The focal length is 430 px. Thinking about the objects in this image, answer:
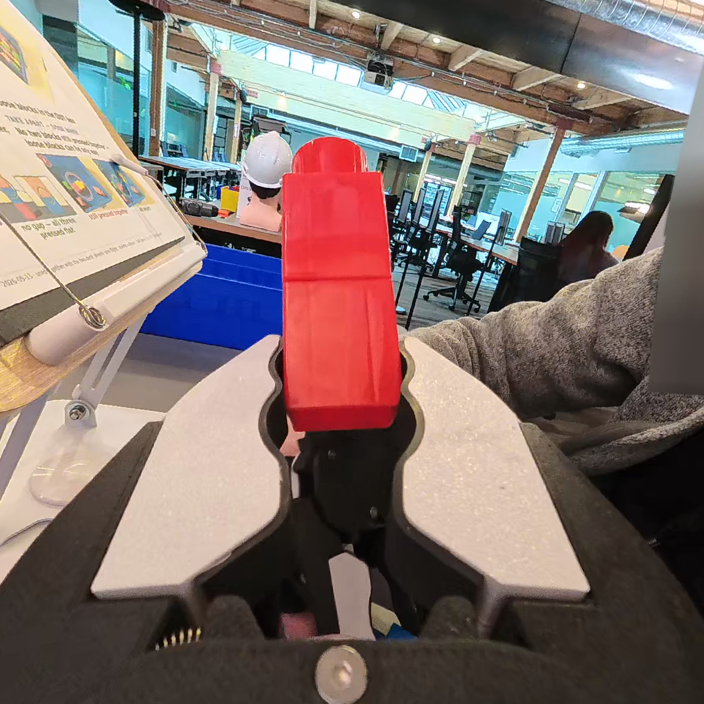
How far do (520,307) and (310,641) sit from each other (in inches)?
19.24

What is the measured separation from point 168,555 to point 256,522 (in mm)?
14

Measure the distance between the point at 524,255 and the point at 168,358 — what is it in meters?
2.834

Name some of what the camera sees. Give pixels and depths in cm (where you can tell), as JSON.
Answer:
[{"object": "projector", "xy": [378, 74]}, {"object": "blue bin", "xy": [215, 298], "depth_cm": 57.7}, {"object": "stand", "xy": [76, 312], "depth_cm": 17.3}, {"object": "white hard hat", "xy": [269, 160], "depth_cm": 177.4}]

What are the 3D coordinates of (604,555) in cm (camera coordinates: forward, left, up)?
(6.5, -3.9, -3.2)

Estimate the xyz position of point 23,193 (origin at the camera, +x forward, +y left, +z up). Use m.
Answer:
(0.217, 0.165, 0.078)

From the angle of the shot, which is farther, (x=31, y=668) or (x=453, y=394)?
(x=453, y=394)

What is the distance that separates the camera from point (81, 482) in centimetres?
30.5

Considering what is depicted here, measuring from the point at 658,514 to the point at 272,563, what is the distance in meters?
0.444

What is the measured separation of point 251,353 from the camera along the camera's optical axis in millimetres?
115

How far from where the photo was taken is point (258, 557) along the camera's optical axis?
66 millimetres

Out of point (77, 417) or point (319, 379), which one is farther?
point (77, 417)

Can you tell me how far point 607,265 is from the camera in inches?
101.55

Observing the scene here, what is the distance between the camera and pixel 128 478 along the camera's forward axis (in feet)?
0.251

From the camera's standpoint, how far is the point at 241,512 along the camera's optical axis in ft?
0.232

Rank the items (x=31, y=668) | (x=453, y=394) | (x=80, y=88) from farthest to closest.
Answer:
(x=80, y=88)
(x=453, y=394)
(x=31, y=668)

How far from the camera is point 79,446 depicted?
34.5 cm

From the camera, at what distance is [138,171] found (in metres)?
0.343
